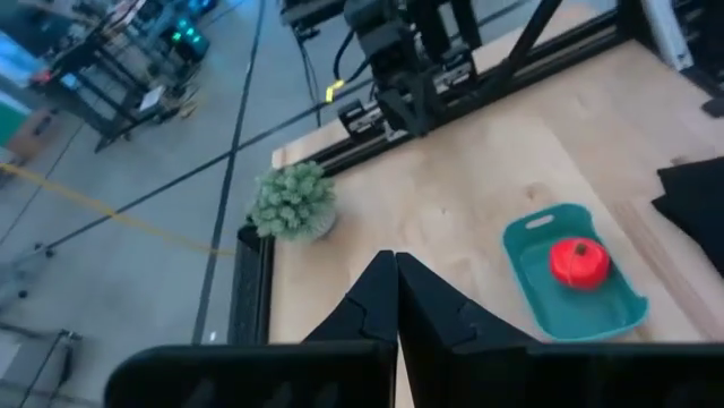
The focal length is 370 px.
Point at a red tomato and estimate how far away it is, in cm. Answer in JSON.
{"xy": [579, 256], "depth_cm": 39.8}
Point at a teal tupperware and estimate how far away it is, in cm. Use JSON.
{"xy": [579, 315], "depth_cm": 41.4}
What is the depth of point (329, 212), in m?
0.642
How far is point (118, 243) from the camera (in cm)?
297.8
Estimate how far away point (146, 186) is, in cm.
334.4
